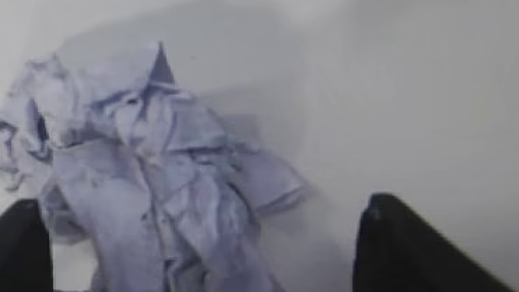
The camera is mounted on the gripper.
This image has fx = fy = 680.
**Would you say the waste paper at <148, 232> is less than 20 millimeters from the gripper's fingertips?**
yep

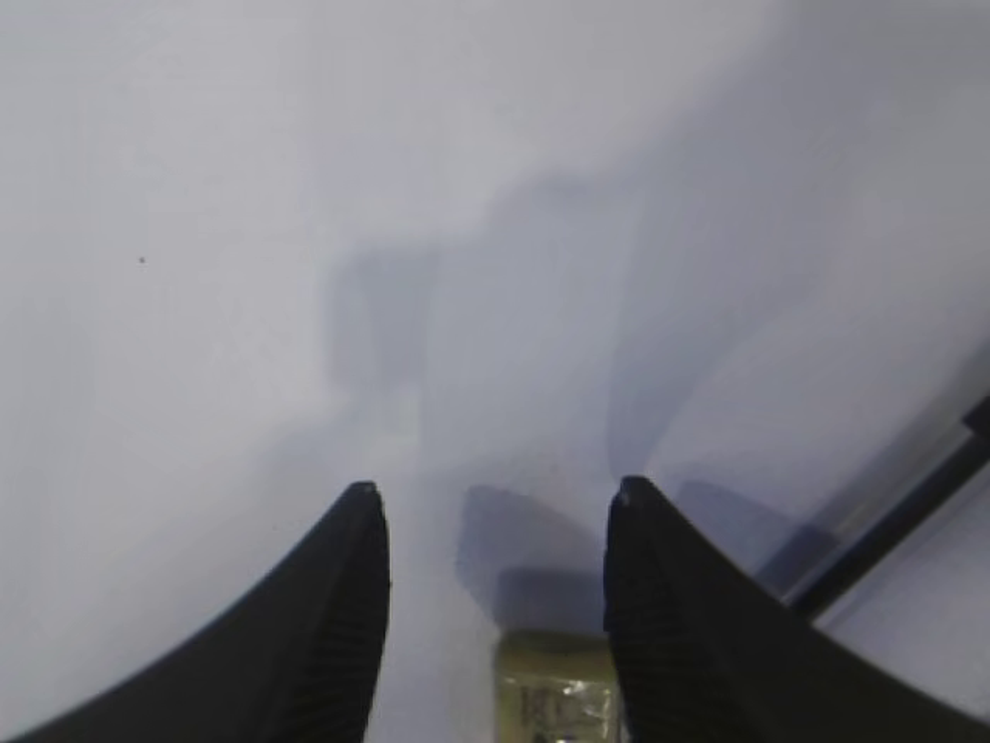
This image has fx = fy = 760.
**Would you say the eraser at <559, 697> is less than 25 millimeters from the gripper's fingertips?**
nope

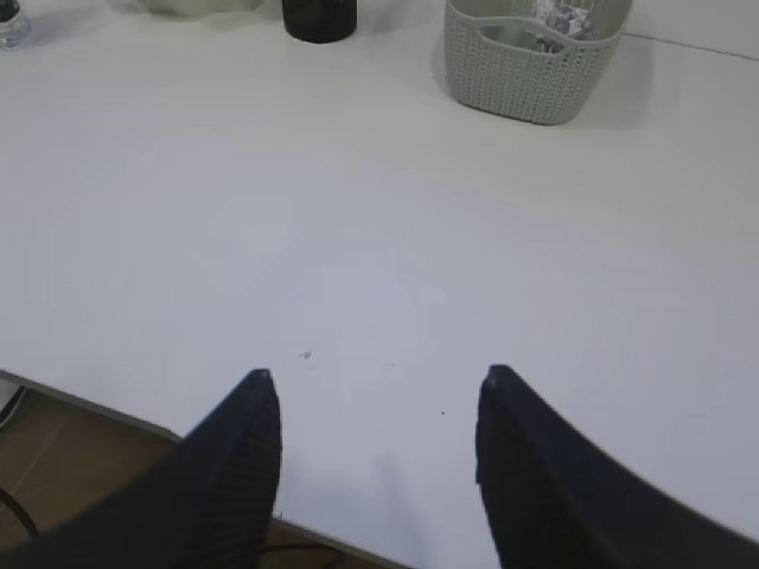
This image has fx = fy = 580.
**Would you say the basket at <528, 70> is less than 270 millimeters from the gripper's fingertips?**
nope

